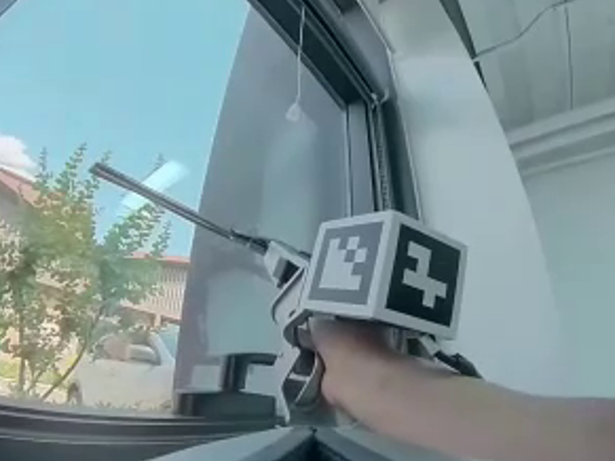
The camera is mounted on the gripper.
To grasp the black-and-white marker cube, the gripper must open about 6.2 cm.
At full length, the black-and-white marker cube measures close to 9.8 cm.
The camera's distance to the black-and-white marker cube comes out to 17.0 cm.
